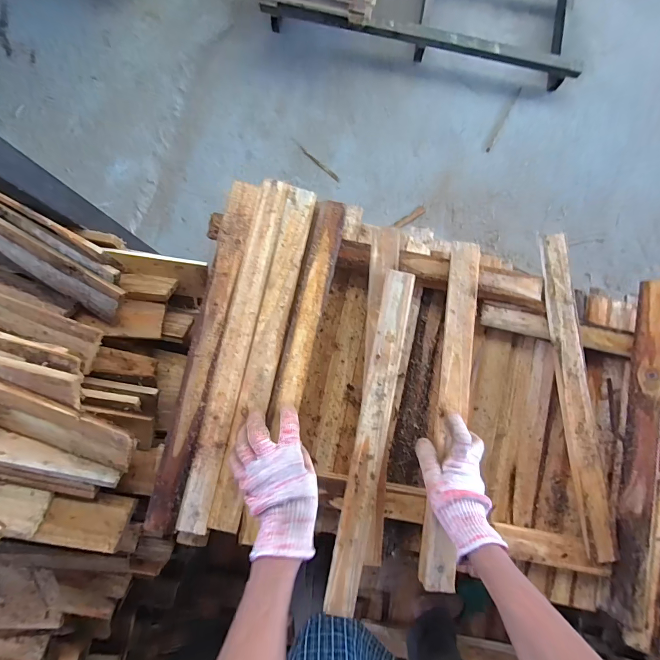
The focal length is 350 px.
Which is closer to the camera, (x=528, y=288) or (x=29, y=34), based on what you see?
(x=528, y=288)

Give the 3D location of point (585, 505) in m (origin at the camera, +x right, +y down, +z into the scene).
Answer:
(0.382, 0.262, 0.525)

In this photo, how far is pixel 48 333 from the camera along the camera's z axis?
0.524 m

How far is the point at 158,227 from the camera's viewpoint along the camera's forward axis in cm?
158.1

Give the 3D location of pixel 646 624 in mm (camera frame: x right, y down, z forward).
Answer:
(442, 411, 490)

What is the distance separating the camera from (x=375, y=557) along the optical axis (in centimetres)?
50.0

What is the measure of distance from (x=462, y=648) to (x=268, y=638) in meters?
1.116

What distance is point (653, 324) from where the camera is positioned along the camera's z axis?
0.550m

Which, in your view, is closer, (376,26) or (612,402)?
(612,402)

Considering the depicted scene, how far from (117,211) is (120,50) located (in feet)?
2.487

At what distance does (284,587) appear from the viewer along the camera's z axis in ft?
1.199

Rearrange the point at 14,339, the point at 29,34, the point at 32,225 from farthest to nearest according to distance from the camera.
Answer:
the point at 29,34 > the point at 32,225 > the point at 14,339

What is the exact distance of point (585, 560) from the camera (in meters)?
0.526

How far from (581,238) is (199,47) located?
2038 mm

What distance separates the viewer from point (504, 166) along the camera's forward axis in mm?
1732

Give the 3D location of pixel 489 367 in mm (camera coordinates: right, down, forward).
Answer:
(261, 62, 576)

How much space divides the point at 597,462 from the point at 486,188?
1526 mm

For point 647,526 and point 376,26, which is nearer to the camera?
point 647,526

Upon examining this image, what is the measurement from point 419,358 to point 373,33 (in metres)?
1.740

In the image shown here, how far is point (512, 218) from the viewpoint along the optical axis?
5.485 ft

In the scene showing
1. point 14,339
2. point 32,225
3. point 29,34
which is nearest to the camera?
point 14,339

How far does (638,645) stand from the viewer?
1.603ft

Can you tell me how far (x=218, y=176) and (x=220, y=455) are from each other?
1485mm
